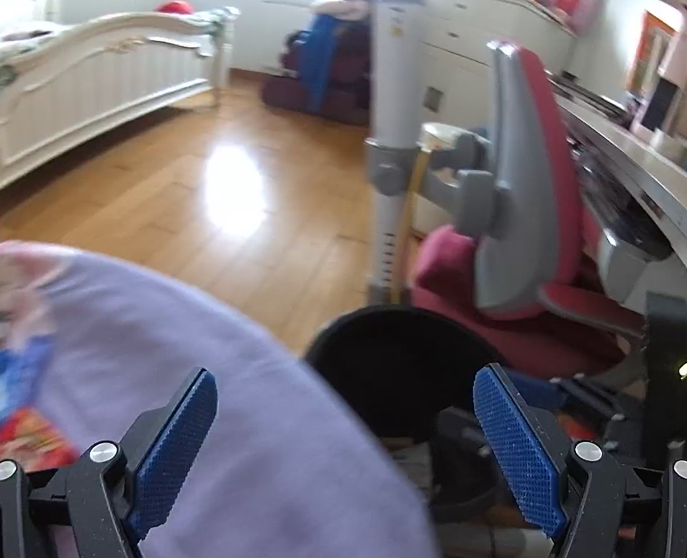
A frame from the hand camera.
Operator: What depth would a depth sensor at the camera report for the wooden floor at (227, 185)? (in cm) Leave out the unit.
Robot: 147.5
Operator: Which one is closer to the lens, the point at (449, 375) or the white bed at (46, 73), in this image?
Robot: point at (449, 375)
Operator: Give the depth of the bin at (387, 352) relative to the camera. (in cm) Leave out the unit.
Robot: 48.7
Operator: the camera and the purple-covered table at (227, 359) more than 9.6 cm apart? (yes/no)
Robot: Yes
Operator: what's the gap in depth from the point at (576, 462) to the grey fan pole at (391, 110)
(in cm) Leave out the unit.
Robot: 45.9
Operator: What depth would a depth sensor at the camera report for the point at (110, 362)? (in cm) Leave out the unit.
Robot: 21.6
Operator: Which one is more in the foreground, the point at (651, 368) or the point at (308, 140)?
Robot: point at (651, 368)
